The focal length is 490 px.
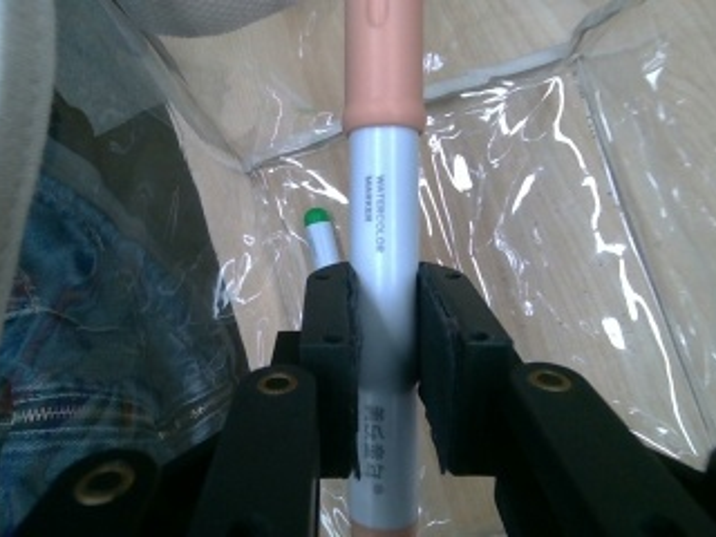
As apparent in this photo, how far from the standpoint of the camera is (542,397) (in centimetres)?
7.0

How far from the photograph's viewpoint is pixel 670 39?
277 millimetres

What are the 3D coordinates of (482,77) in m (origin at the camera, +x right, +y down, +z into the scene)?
(0.070, -0.109, 0.278)

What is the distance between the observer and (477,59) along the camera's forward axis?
284 mm

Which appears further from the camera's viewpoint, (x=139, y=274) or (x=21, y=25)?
(x=139, y=274)

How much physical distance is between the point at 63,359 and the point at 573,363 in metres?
0.257

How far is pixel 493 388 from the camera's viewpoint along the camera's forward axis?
3.09 inches

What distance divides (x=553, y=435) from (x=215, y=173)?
261 millimetres

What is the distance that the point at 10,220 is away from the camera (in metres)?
0.078

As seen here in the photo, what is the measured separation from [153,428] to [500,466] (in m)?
0.242

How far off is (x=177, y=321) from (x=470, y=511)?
8.38 inches

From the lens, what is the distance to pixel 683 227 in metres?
0.267

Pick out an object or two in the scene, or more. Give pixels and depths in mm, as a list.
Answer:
- grey watercolour marker (381,278): 106 mm

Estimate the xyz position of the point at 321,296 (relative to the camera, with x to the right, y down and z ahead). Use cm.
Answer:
(-0.7, 0.5, 9.3)

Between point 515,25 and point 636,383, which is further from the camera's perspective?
point 515,25

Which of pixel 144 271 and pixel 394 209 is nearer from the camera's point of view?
pixel 394 209

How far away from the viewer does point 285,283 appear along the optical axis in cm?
27.5

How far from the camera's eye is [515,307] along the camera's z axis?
0.268 meters
